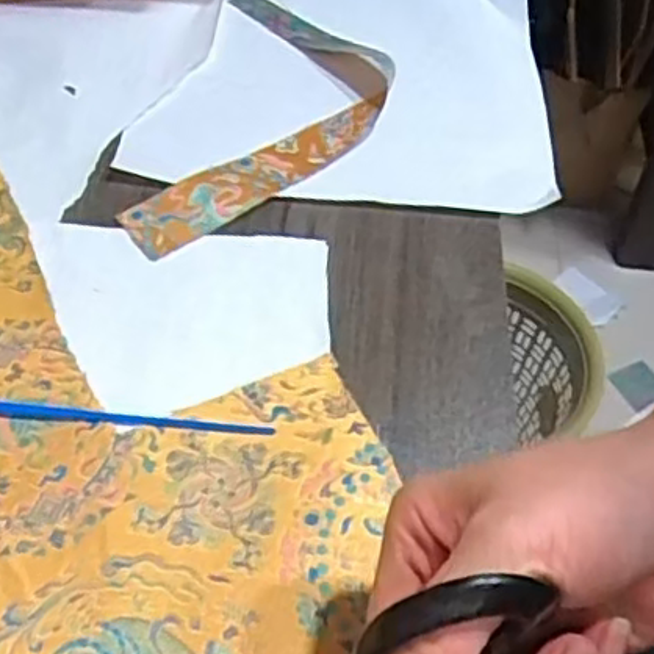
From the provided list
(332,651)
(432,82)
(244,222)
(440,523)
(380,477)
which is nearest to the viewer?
(440,523)

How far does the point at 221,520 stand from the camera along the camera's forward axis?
368 millimetres

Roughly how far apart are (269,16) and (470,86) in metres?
0.138

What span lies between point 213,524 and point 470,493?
13.0cm

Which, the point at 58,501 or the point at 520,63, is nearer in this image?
the point at 58,501

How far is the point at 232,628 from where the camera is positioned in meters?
0.342

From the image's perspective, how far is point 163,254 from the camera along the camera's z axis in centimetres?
44.6

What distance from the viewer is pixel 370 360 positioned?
416 millimetres

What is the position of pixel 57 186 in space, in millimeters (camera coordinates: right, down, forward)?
(-144, -75, 468)

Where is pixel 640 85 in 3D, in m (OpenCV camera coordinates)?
(0.434, -0.336, 1.242)

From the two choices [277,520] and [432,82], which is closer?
[277,520]

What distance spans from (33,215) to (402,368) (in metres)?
0.206

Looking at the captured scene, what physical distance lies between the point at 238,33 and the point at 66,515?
324mm

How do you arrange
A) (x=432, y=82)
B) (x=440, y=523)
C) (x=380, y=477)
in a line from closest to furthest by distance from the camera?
(x=440, y=523) < (x=380, y=477) < (x=432, y=82)

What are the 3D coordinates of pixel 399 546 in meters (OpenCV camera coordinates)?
(0.022, 0.068, 0.290)

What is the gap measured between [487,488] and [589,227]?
1.307 metres

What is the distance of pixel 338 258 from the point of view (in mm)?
451

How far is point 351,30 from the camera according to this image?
551 mm

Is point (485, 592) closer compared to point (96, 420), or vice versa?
point (485, 592)

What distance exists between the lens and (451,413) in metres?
0.401

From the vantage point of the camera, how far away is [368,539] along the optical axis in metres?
0.363

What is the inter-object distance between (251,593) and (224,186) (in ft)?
0.701

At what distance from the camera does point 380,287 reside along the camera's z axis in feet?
1.457
